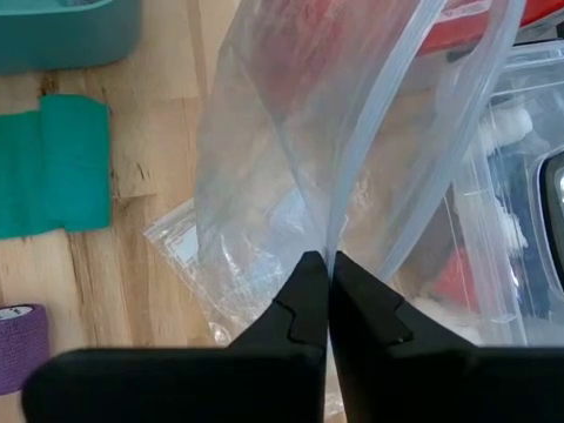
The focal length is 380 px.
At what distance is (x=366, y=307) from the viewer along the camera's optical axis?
0.232 feet

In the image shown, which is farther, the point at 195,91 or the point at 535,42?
the point at 195,91

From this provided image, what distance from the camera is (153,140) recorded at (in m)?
0.335

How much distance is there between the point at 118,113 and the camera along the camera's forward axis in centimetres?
32.8

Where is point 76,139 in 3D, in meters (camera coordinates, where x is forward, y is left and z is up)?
(0.295, 0.159, 0.056)

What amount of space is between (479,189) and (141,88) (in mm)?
284

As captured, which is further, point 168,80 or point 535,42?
point 168,80

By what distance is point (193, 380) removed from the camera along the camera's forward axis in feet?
0.111

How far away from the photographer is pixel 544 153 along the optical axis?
0.821 feet

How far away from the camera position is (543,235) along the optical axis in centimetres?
24.8

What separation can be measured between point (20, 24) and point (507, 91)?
0.298 metres

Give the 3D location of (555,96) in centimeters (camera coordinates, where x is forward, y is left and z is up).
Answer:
(25.5, -18.8, 7.9)

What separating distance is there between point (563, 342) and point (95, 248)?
35.6 cm

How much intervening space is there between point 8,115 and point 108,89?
78mm

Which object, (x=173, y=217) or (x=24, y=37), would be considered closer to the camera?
(x=24, y=37)

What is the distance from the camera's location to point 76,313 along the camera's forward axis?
313 mm

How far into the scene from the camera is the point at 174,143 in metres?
0.341
